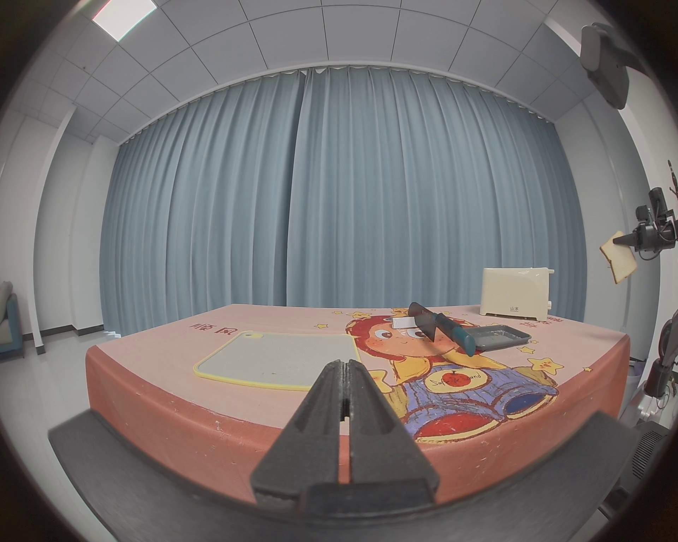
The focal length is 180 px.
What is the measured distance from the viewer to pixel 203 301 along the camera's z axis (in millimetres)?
1261

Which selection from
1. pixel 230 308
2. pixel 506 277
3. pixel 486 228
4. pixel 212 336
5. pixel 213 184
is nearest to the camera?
pixel 212 336

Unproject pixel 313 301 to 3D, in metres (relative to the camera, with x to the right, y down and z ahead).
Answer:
(-0.172, 0.202, 1.190)

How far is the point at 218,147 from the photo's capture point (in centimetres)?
123.5

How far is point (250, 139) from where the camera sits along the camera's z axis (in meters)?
1.227

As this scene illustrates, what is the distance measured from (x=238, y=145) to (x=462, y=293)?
82.00 inches

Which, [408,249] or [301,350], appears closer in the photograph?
[301,350]

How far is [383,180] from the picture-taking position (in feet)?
3.815

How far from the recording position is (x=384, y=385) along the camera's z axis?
0.694ft

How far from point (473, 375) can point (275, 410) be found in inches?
10.33

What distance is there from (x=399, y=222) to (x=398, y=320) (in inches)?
34.48

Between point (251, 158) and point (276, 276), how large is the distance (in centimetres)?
95.6

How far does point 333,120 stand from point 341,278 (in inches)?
48.34

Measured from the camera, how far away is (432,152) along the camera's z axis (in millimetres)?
1136

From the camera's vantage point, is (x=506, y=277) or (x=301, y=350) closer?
(x=301, y=350)

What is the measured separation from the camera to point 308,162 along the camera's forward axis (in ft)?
3.890

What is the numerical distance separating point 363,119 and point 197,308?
2.010m

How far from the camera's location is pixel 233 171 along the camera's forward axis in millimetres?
1215

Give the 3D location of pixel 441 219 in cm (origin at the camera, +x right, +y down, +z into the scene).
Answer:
(70.4, -35.2, 114.2)

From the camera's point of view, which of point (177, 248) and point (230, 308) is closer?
point (230, 308)

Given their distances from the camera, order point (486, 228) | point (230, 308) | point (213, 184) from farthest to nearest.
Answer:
point (213, 184)
point (486, 228)
point (230, 308)

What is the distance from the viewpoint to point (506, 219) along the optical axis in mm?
1109

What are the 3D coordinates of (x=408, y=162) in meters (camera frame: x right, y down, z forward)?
(0.487, -0.774, 1.146)
